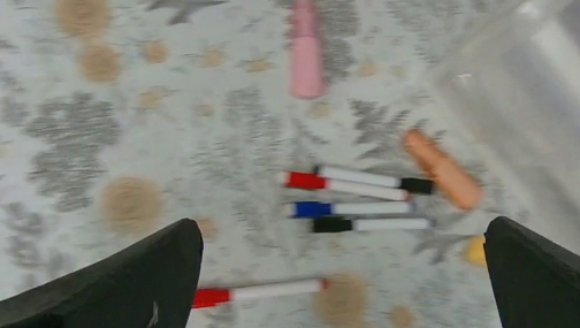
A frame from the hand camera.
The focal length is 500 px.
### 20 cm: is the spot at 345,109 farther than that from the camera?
Yes

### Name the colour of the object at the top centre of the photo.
It is pink.

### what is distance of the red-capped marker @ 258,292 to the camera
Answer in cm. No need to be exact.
Approx. 37 cm

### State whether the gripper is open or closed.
The gripper is open, with its two dark fingers spread wide apart.

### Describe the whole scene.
Several markers with white barrels lie on a pale surface patterned with grey leaves and tan round shapes, most of them grouped near the centre. A pink object is at the top, an orange elongated object and a small yellow item are on the right, and a translucent whitish container sits in the upper right. Two dark gripper fingers reach in from the bottom corners.

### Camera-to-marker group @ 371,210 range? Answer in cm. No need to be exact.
Approx. 40 cm

